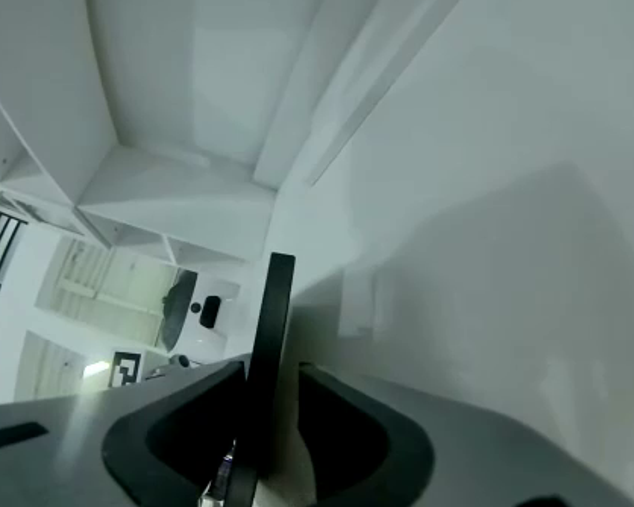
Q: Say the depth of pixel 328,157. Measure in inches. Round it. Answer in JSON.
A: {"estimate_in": 11}
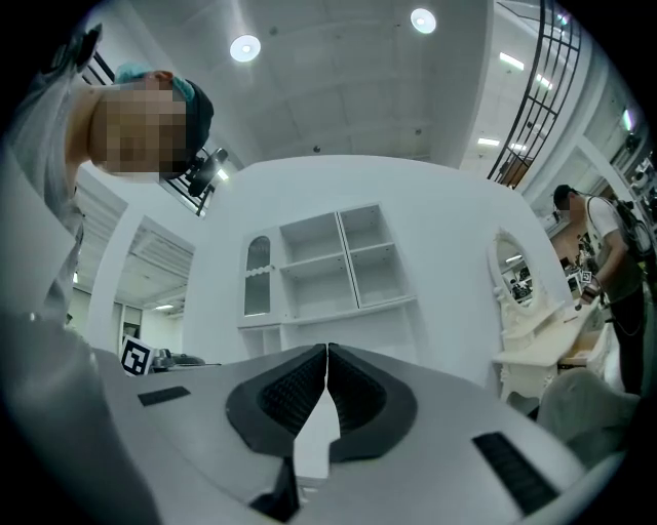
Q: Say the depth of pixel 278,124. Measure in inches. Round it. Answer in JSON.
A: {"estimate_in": 119}
